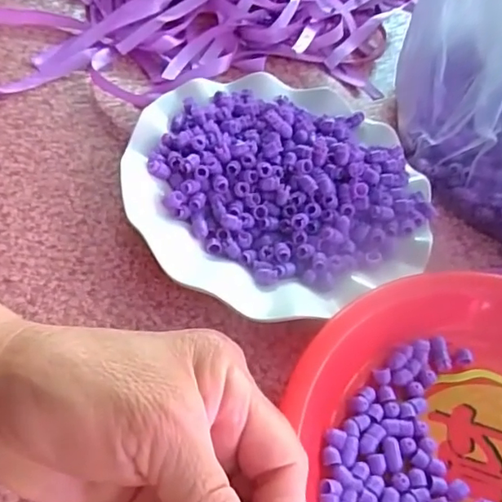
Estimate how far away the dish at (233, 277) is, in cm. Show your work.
Edges: (130, 223), (430, 225)
Real size: about 18.1 cm
Size in pixels = sqrt((430 - 130)^2 + (225 - 223)^2) = 300 px
Focal length: about 540 px
Depth = focal length * real size / size in pixels = 540 * 18.1 / 300 = 32.6 cm
